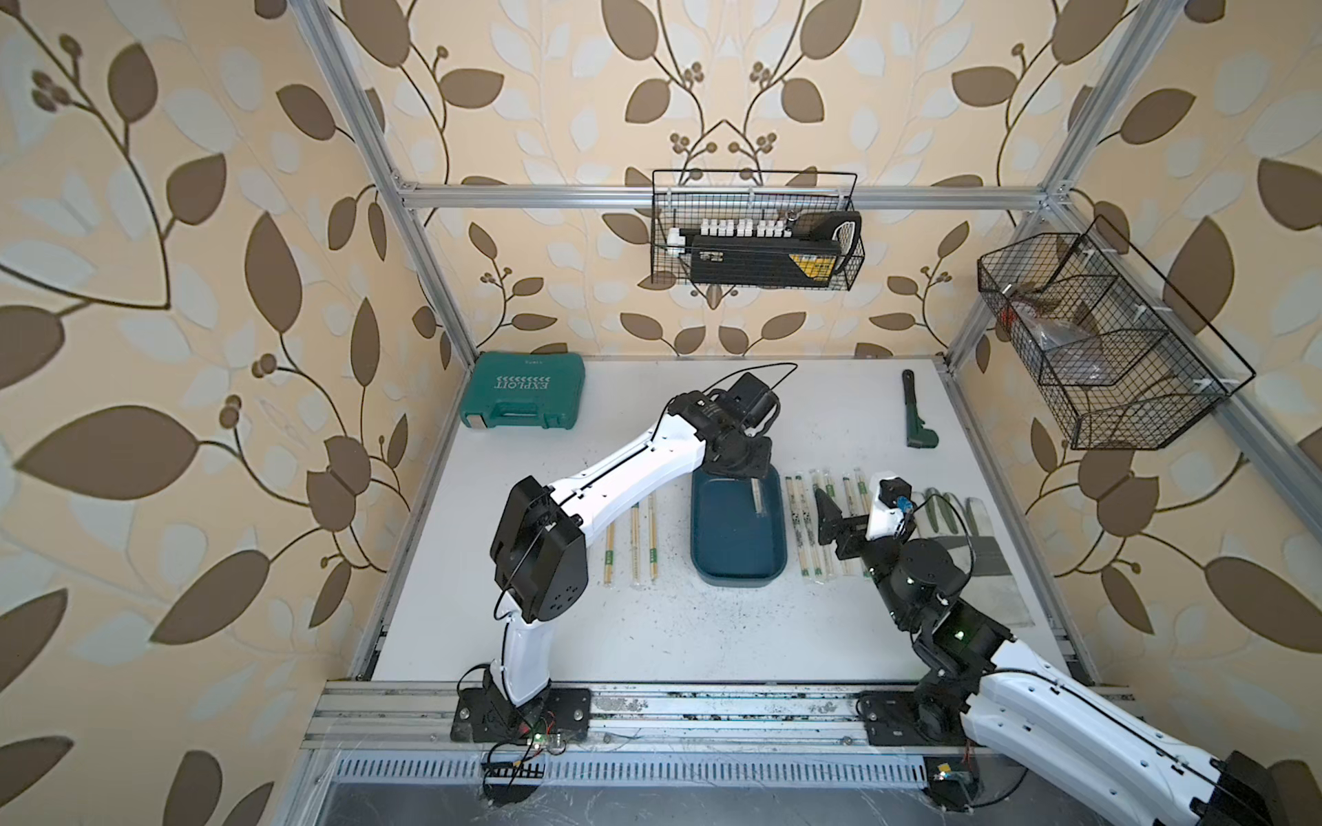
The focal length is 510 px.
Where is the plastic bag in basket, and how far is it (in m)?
(1049, 330), 0.746 m
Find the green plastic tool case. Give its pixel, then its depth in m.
(542, 390), 1.110 m
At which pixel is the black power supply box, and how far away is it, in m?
(717, 261), 0.850 m
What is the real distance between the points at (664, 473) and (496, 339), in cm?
83.1
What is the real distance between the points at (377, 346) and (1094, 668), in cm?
135.8
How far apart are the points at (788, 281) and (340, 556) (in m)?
0.87
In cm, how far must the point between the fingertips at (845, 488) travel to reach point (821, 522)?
7.1
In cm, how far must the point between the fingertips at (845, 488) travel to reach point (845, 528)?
9.5
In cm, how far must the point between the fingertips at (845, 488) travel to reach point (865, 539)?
10.3
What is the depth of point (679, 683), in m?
0.79
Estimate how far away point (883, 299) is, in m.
1.13
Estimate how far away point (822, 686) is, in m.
0.78
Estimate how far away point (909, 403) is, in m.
1.13
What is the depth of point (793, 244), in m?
0.84
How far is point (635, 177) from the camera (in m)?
0.92
